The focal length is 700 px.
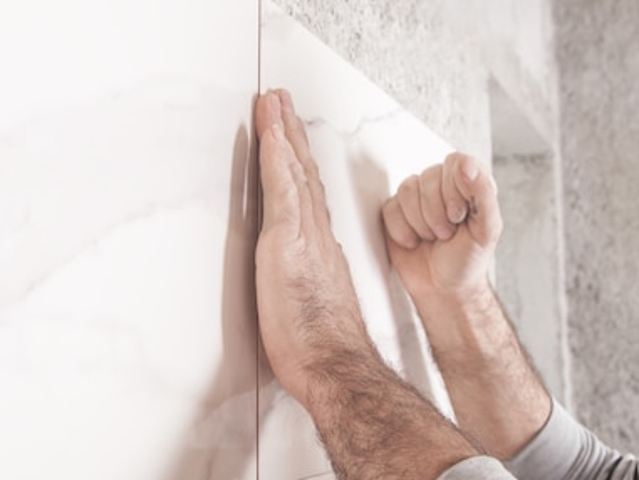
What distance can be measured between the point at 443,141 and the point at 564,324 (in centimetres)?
129

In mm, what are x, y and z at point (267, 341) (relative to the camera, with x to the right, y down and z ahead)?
(-45, 88, 600)

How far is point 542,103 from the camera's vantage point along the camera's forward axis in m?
2.09

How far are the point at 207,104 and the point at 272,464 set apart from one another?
32 centimetres

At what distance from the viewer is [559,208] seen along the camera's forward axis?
2.25 m

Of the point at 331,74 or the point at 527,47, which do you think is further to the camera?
the point at 527,47

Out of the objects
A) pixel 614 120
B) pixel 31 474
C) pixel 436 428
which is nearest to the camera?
pixel 31 474

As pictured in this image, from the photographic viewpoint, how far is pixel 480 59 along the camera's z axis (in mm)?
1427

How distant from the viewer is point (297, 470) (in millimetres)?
656

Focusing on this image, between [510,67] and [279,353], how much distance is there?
1.30m

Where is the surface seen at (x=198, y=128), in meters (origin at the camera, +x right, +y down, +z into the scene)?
(-0.10, -0.09, 0.55)

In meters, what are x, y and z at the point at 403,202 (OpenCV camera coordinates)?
(0.10, -0.05, 0.86)

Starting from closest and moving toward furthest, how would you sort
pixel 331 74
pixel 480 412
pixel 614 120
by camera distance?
1. pixel 331 74
2. pixel 480 412
3. pixel 614 120

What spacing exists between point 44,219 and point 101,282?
0.06 meters

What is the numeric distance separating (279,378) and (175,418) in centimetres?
13

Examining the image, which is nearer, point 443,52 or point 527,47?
point 443,52

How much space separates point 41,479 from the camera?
39 cm

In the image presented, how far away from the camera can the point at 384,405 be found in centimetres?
57

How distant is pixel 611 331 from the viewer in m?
2.17

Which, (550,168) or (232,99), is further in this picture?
(550,168)

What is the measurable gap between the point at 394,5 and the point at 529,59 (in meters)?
1.05

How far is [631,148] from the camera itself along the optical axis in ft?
7.34

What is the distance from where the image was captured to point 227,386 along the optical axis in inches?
21.9
